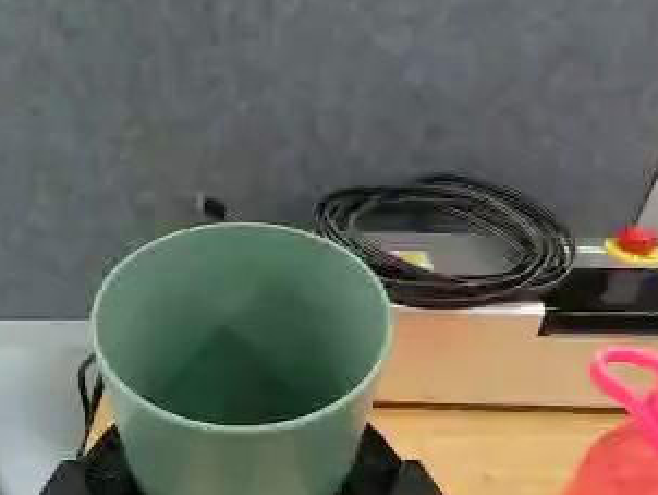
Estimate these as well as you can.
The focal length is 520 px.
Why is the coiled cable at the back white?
It isn't white; it's black.
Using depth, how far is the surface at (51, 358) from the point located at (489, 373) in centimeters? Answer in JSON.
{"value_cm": 50}
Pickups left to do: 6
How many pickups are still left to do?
There are 6 pickups left to do.
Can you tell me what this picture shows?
A green cup is held up close to the camera above a wooden surface, with a coiled black cable, a red and yellow button and a bright pink-red item behind it.
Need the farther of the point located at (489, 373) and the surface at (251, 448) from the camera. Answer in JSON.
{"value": "point located at (489, 373)"}
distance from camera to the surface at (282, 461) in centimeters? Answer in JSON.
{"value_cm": 12}
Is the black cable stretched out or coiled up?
The black cable is coiled up in loops.
